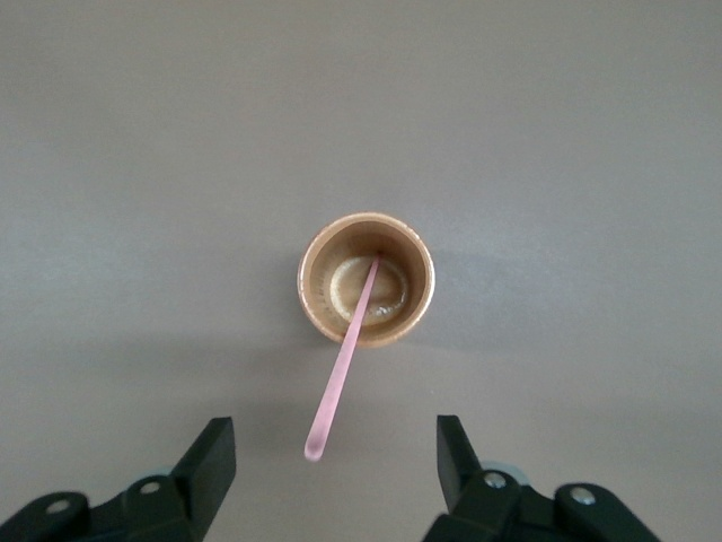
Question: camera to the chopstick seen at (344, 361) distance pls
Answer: ~0.227 m

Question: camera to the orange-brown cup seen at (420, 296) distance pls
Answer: ~0.264 m

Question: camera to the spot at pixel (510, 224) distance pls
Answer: ~0.379 m

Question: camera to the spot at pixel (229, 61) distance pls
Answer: ~0.401 m

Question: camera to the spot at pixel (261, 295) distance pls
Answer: ~0.383 m

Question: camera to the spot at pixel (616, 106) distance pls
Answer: ~0.384 m

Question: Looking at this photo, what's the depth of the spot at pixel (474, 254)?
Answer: ~0.378 m

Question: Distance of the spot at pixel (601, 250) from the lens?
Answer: ~0.374 m

